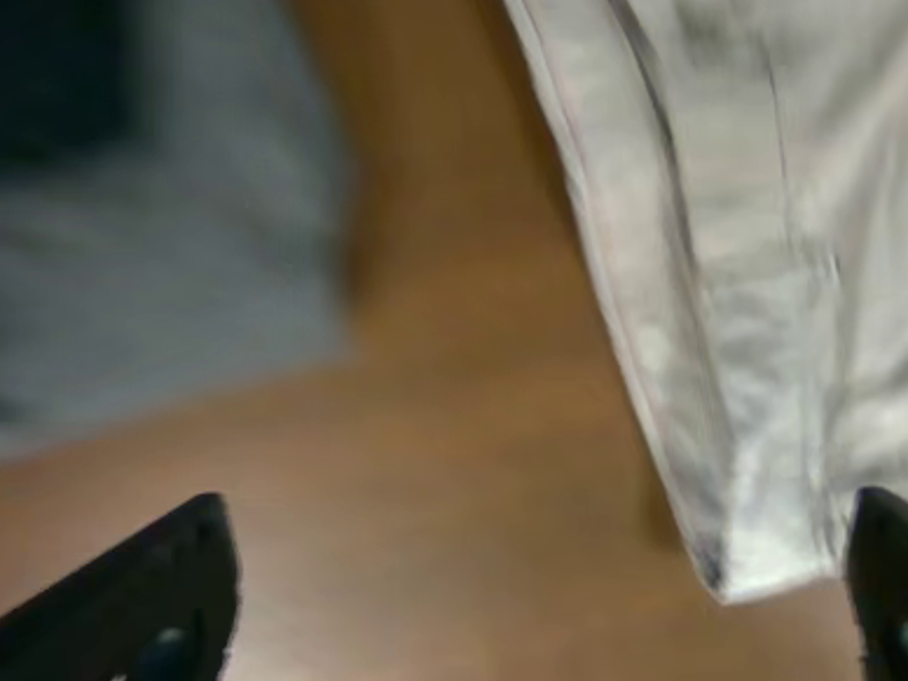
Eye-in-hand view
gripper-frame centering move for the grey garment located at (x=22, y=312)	17.4 cm to the left; 5.2 cm down.
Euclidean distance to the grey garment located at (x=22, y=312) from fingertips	23.3 cm.
